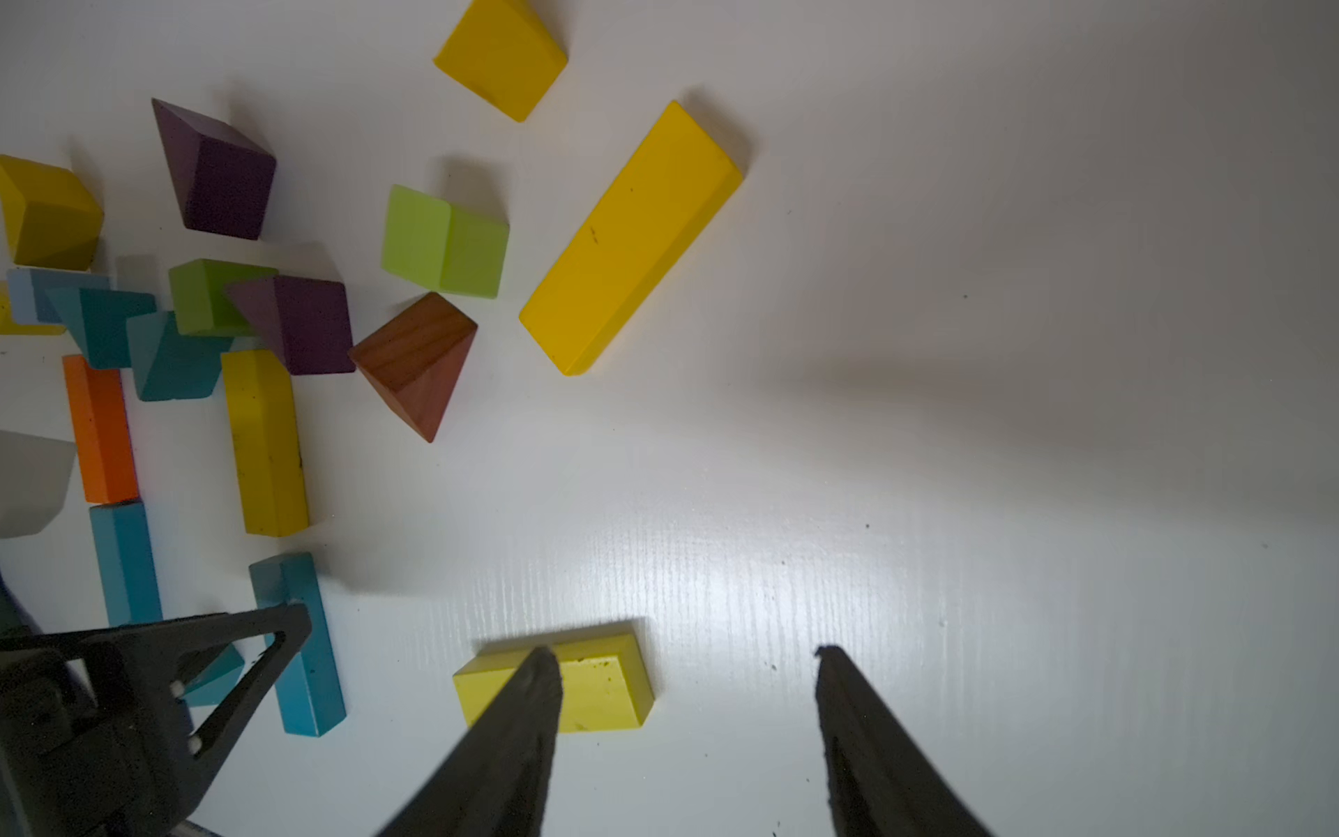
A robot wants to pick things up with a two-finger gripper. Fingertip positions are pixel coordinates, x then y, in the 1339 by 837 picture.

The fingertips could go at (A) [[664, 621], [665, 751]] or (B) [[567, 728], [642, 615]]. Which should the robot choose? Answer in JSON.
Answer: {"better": "B", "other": "slips"}

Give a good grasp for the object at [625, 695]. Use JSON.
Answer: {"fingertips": [[557, 680], [667, 670]]}

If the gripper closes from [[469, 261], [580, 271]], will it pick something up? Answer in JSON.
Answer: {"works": false, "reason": "finger_hits_object"}

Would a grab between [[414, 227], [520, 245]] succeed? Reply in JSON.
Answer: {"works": true}

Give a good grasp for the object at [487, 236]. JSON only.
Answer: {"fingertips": [[446, 303], [471, 192]]}

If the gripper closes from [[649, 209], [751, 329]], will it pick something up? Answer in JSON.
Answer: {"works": false, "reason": "finger_hits_object"}

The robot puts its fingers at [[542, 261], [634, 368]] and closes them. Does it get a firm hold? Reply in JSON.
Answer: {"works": true}

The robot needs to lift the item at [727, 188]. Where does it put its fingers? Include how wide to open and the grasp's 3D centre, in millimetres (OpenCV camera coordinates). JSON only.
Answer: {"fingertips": [[588, 204], [679, 310]], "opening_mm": 52, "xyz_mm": [-17, -53, 172]}

